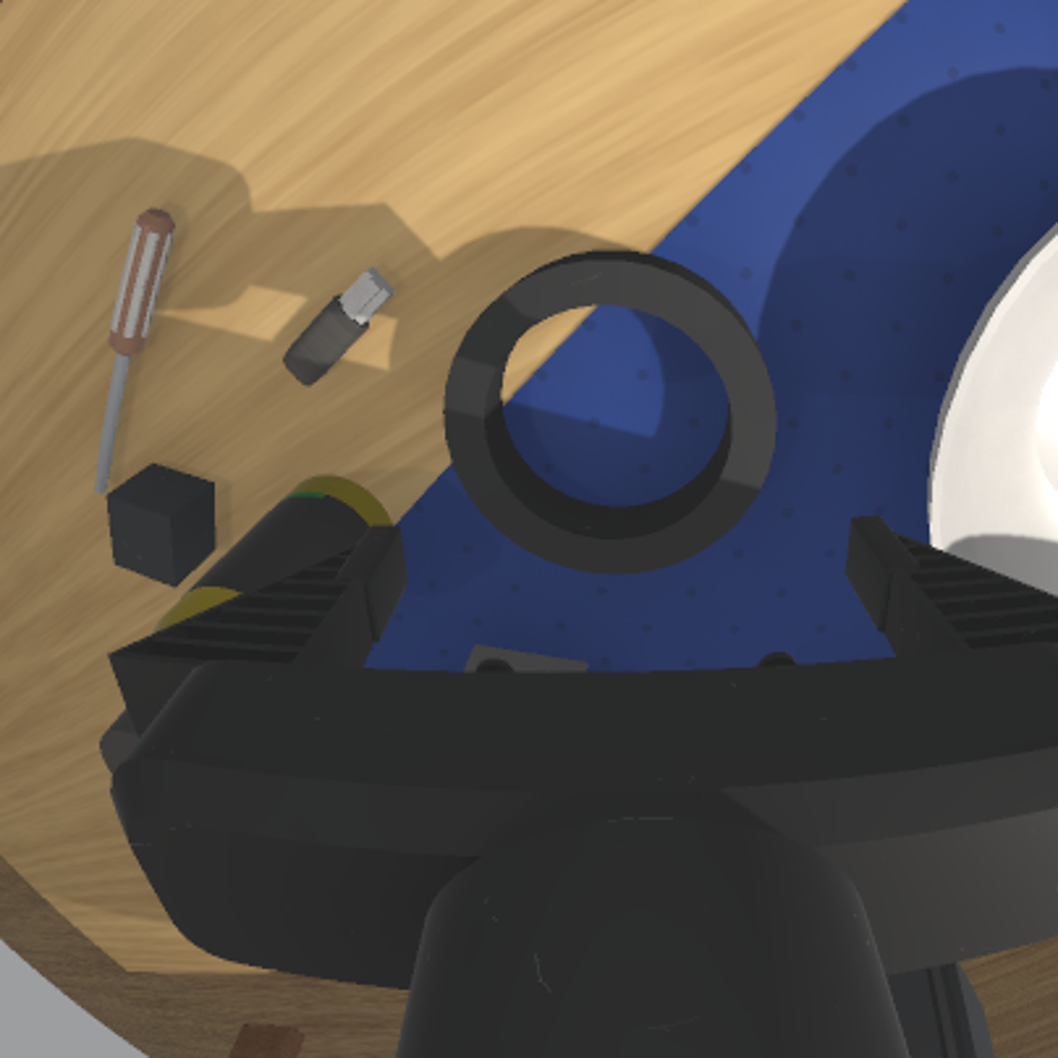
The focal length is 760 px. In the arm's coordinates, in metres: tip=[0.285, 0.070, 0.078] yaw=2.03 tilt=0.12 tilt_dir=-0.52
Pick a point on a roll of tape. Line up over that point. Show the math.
Roll of tape: pixel (564, 514)
Where the gripper would land: (652, 387)
Offset right in the picture ≈ -0.028 m
Offset up in the picture ≈ -0.041 m
Picture right, in the arm's axes = (cos(yaw), sin(yaw)) = (cos(2.03), sin(2.03)) = (-0.443, 0.896)
Picture up, in the arm's axes = (-sin(yaw), cos(yaw)) = (-0.896, -0.443)
Move = offset right × picture right + offset up × picture up = -0.028 × (-0.443, 0.896) + (-0.041) × (-0.896, -0.443) = (0.049, -0.007) m
New position = tip + move = (0.285, 0.070) + (0.049, -0.007) = (0.334, 0.063) m
Length of the move = √(0.049² + (-0.007)²) = 0.049 m
Already lined up (within 0.02 m)? 0.049 ≥ 0.02, so no
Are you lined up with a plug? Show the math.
Plug: pixel (336, 328)
Where the gripper would land: (652, 387)
Offset right in the picture ≈ -0.104 m
Offset up in the picture ≈ 0.022 m
Picture right, in the arm's axes = (cos(yaw), sin(yaw)) = (cos(2.03), sin(2.03)) = (-0.443, 0.896)
Picture up, in the arm's axes = (-sin(yaw), cos(yaw)) = (-0.896, -0.443)
Move = offset right × picture right + offset up × picture up = -0.104 × (-0.443, 0.896) + 0.022 × (-0.896, -0.443) = (0.026, -0.103) m
New position = tip + move = (0.285, 0.070) + (0.026, -0.103) = (0.311, -0.033) m
Length of the move = √(0.026² + (-0.103)²) = 0.106 m
Lined up (within 0.02 m)? 0.106 ≥ 0.02, so no
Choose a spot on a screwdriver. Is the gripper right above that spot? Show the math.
Screwdriver: pixel (132, 318)
Where the gripper would land: (652, 387)
Offset right in the picture ≈ -0.191 m
Offset up in the picture ≈ 0.031 m
Picture right, in the arm's axes = (cos(yaw), sin(yaw)) = (cos(2.03), sin(2.03)) = (-0.443, 0.896)
Picture up, in the arm's axes = (-sin(yaw), cos(yaw)) = (-0.896, -0.443)
Move = offset right × picture right + offset up × picture up = -0.191 × (-0.443, 0.896) + 0.031 × (-0.896, -0.443) = (0.057, -0.185) m
New position = tip + move = (0.285, 0.070) + (0.057, -0.185) = (0.342, -0.115) m
Length of the move = √(0.057² + (-0.185)²) = 0.194 m
Lined up (within 0.02 m)? 0.194 ≥ 0.02, so no
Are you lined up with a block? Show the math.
Block: pixel (163, 525)
Where the gripper would land: (652, 387)
Offset right in the picture ≈ -0.180 m
Offset up in the picture ≈ -0.045 m
Picture right, in the arm's axes = (cos(yaw), sin(yaw)) = (cos(2.03), sin(2.03)) = (-0.443, 0.896)
Picture up, in the arm's axes = (-sin(yaw), cos(yaw)) = (-0.896, -0.443)
Move = offset right × picture right + offset up × picture up = -0.180 × (-0.443, 0.896) + (-0.045) × (-0.896, -0.443) = (0.120, -0.141) m
New position = tip + move = (0.285, 0.070) + (0.120, -0.141) = (0.405, -0.071) m
Length of the move = √(0.120² + (-0.141)²) = 0.185 m
Lined up (within 0.02 m)? 0.185 ≥ 0.02, so no
